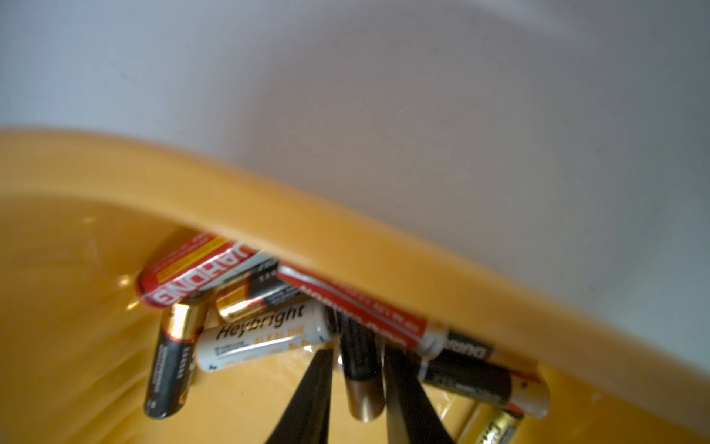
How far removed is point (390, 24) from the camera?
0.251 feet

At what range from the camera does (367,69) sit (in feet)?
0.26

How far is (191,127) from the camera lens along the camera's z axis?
0.09 metres

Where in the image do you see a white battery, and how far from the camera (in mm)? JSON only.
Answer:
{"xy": [261, 338], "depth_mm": 82}

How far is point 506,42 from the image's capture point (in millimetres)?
76

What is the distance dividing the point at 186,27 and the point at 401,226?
0.303 ft

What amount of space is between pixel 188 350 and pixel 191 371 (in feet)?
0.04

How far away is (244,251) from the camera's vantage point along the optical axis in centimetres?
7.3

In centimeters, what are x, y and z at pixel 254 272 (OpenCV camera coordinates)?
(-3.3, 1.6, 8.2)

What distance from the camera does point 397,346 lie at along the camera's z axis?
0.09 metres

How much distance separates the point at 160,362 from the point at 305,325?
0.182 ft

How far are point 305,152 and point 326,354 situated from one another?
0.07 m

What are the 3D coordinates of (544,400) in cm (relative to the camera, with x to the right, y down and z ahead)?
(6.4, 5.7, 8.4)

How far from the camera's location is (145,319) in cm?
8.8

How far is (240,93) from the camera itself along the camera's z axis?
0.270 feet
